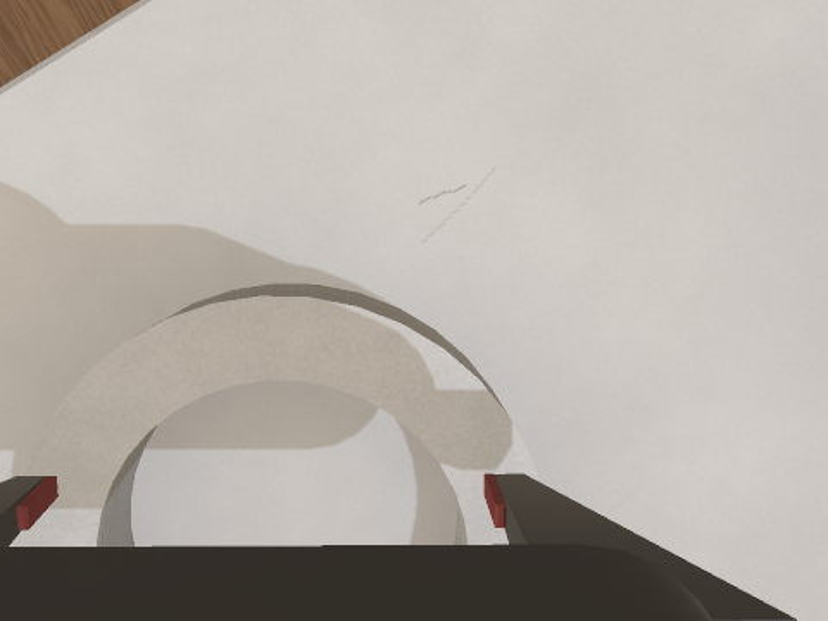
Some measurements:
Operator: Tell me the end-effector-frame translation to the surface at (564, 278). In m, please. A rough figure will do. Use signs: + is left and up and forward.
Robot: [-0.06, +0.03, +0.03]
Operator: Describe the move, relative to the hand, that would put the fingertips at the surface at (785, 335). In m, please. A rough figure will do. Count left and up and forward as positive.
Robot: [-0.11, +0.02, +0.03]
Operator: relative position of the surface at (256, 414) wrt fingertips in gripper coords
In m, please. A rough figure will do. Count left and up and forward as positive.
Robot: [+0.01, +0.00, +0.03]
